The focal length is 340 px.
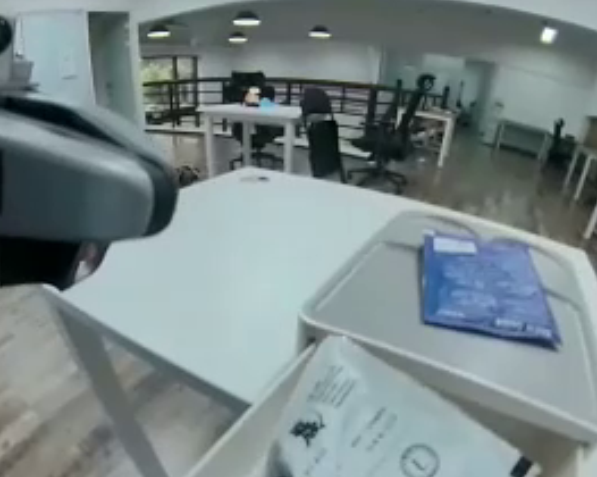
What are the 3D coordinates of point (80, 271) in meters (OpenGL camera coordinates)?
(-0.103, -0.012, -0.148)

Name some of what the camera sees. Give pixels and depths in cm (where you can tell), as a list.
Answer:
- grey tray (552,394): 14.4 cm
- tabletop (223,262): 43.1 cm
- white bag (407,446)
- open drawer (232,432): 14.1 cm
- blue packet (491,285): 22.7 cm

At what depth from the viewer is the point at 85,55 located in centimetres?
500.0

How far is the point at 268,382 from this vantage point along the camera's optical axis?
250mm

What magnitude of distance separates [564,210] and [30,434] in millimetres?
5053

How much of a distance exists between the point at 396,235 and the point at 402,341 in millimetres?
147

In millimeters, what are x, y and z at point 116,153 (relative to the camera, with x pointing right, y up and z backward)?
(-52, 26, -95)

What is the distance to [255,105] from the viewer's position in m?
2.773

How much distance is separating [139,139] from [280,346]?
21.9 cm

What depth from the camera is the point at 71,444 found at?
34.66 inches

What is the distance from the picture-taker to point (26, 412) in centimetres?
95.9

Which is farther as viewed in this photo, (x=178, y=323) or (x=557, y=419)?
(x=178, y=323)

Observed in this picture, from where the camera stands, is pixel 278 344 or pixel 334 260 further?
pixel 334 260

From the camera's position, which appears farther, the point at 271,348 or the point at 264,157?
the point at 264,157

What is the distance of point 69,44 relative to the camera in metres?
4.714

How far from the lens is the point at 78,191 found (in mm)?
87

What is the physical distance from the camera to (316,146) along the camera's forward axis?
2420 mm

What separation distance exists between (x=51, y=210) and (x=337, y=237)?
448mm
